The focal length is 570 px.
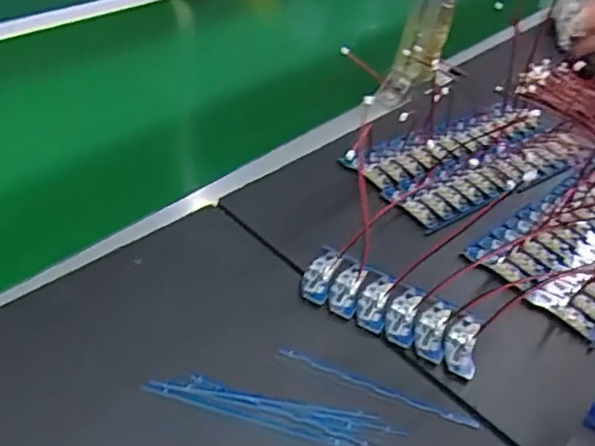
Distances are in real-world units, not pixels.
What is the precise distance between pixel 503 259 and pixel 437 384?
16.8 cm

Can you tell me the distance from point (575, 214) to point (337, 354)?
349 millimetres

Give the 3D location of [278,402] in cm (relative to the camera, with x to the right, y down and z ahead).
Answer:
(-1.4, 13.2, 42.1)

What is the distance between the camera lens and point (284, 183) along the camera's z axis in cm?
61.4

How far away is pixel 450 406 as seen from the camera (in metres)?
0.44

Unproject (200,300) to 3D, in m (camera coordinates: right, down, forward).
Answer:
(-0.083, 0.066, 0.484)

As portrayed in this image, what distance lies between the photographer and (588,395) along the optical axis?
1.602ft

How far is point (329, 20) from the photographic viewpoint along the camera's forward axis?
1.30m

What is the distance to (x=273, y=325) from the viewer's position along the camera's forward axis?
478 mm

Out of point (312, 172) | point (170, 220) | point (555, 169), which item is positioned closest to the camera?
point (170, 220)

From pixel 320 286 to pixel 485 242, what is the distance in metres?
0.19

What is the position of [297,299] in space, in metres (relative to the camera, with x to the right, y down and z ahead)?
(0.000, 0.067, 0.496)

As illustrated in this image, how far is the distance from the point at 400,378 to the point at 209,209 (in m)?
0.24

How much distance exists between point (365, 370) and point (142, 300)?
193 millimetres

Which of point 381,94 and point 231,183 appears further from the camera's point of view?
point 381,94

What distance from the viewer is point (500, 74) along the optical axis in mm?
927

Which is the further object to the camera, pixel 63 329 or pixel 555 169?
pixel 555 169

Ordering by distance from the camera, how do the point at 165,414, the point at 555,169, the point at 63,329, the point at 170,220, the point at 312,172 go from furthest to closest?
the point at 555,169 → the point at 312,172 → the point at 170,220 → the point at 63,329 → the point at 165,414

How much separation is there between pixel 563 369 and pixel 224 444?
0.30m

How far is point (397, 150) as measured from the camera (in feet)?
2.24

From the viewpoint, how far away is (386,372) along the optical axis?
0.46 metres

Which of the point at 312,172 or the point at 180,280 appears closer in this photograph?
the point at 180,280

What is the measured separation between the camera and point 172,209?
1.855 feet
